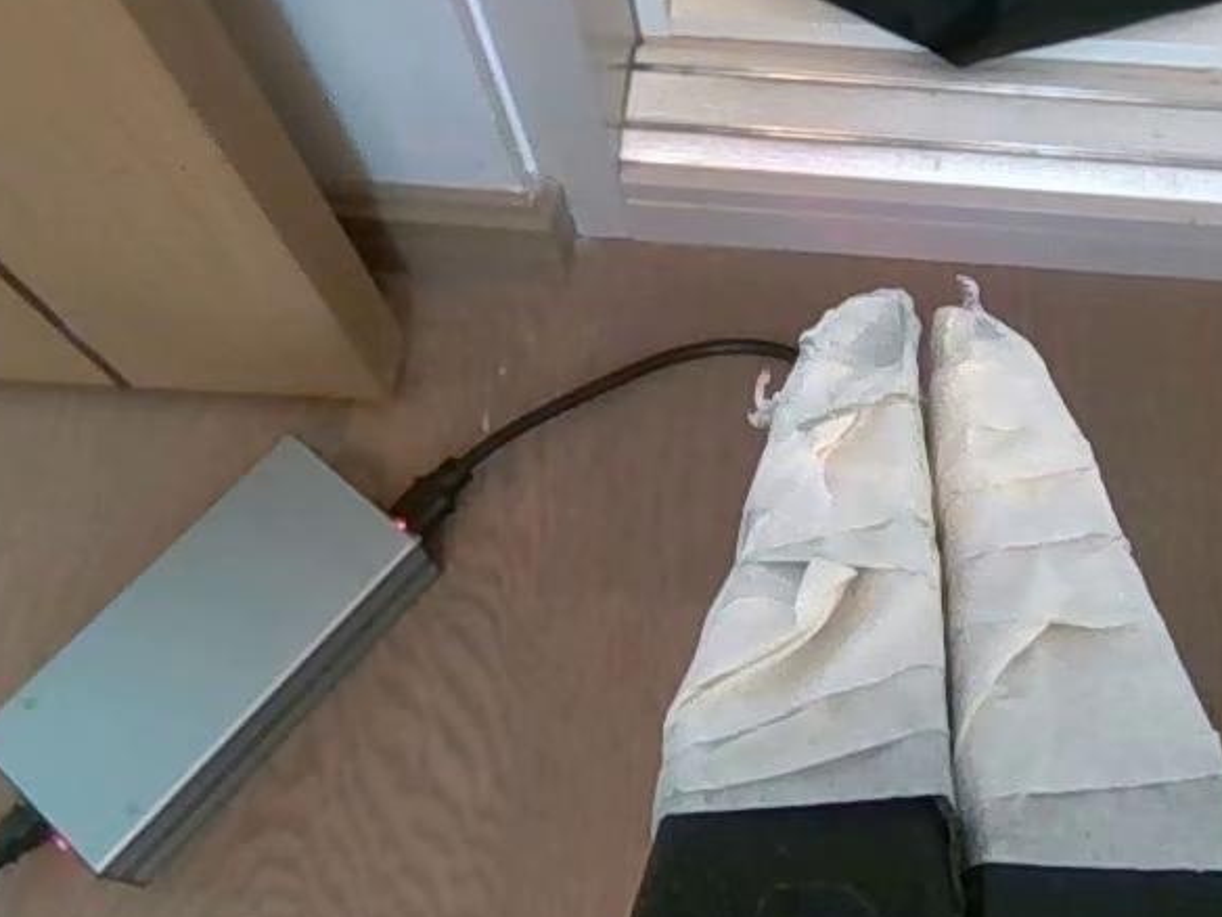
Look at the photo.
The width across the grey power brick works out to 112 millimetres.
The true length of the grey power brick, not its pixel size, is 217 millimetres.
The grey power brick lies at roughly 685 millimetres from the camera.
